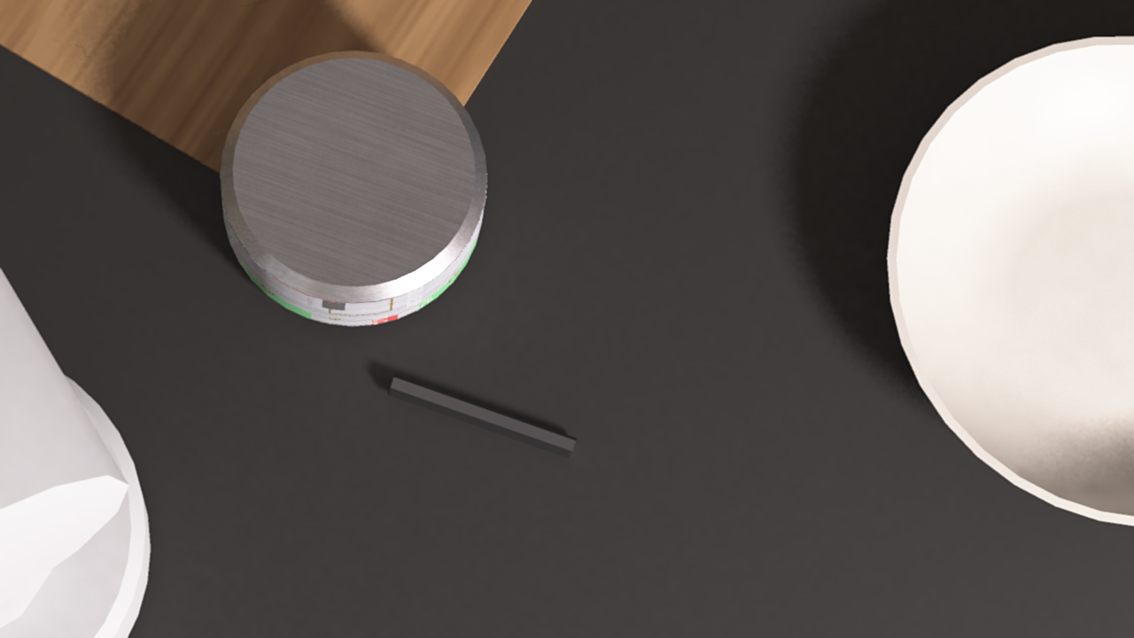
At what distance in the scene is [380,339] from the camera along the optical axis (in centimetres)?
93.2

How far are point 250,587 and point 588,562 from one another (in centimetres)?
10.8

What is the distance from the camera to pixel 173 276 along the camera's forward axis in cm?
93.2

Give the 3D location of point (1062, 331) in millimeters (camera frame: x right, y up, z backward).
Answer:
(164, -4, -948)

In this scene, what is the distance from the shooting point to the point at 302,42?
0.957 meters

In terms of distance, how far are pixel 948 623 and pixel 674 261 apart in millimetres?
148

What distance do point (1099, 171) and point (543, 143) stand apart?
0.188 metres

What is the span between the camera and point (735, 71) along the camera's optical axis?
3.179 feet

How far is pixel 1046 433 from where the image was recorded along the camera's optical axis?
934 mm

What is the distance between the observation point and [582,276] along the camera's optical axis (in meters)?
0.944

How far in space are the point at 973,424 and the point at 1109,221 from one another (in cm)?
9.5

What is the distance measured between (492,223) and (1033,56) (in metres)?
0.187

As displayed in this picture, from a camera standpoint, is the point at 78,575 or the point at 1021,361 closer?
the point at 78,575

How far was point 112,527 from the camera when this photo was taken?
87.2 cm

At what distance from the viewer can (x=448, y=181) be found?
35.85 inches

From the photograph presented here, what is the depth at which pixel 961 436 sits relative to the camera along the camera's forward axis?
907 millimetres

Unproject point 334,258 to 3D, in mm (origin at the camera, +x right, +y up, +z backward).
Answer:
(-73, 19, -900)

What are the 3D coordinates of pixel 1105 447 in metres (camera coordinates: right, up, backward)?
(0.176, -0.042, -0.935)

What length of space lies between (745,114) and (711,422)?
0.108 meters
